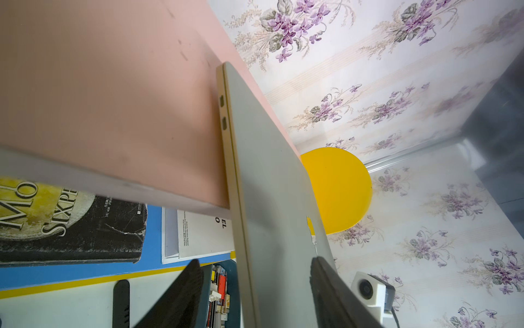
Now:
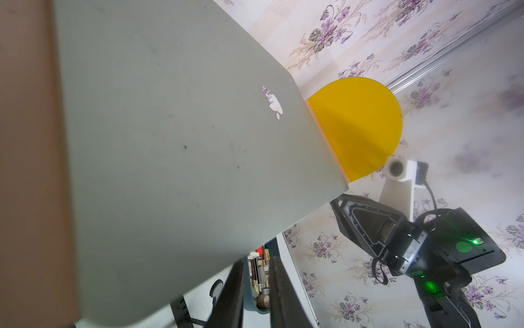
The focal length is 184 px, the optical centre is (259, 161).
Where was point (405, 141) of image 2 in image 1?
[372, 216]
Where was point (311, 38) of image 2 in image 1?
[312, 111]
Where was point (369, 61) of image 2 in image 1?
[350, 142]
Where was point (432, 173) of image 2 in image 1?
[391, 252]
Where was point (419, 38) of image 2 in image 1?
[387, 137]
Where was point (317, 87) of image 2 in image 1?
[308, 149]
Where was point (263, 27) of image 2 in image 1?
[281, 92]
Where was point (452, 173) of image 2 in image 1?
[407, 255]
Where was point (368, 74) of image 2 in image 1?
[348, 151]
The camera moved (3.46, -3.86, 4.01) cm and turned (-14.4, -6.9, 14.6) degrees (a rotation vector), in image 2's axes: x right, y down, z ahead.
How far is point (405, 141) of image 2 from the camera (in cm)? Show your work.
In image 1: (372, 216)
Lens distortion: small
Corrected for the turn = (372, 216) rotated by (14.4, 6.9, -14.6) degrees = (407, 137)
Shift in y = 137 − 141 = -4 px, too small to triangulate
Depth ≈ 66.0 cm
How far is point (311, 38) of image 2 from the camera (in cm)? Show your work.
In image 1: (312, 111)
Lens distortion: small, but non-square pixels can throw off triangulation
Depth ≈ 35.4 cm
